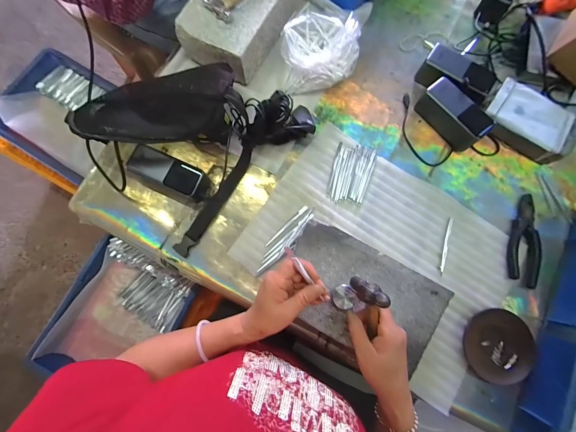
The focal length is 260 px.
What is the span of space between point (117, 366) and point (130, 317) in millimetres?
474

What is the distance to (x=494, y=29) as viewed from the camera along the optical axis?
55.6cm

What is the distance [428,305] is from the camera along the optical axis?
397 millimetres

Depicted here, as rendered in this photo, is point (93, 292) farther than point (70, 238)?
No

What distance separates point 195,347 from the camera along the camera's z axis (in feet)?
1.215

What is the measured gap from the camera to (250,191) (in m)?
0.491

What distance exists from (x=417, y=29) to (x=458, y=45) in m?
0.091

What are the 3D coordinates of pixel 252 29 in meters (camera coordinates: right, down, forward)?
(-0.063, -0.333, 0.464)

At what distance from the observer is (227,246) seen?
1.531 ft

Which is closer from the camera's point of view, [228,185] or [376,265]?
[376,265]

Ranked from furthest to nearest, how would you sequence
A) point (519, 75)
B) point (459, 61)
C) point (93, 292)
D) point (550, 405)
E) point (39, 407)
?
point (93, 292), point (519, 75), point (459, 61), point (550, 405), point (39, 407)

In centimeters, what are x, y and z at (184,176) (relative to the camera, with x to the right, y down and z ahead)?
(-17.8, -6.7, 44.5)

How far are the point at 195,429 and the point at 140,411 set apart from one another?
50mm

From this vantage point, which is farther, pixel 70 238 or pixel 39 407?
pixel 70 238

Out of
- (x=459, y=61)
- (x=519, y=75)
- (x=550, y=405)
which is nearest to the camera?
(x=550, y=405)

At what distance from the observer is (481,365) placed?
424mm

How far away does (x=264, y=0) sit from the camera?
1.560 feet

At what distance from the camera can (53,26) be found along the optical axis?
1.310 metres

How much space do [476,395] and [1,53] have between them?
201.8 cm

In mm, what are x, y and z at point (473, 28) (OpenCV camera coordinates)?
(401, -406, 563)

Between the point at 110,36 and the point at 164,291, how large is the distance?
725mm

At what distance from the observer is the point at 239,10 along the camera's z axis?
1.541 ft

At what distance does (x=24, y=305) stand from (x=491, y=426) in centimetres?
145.1
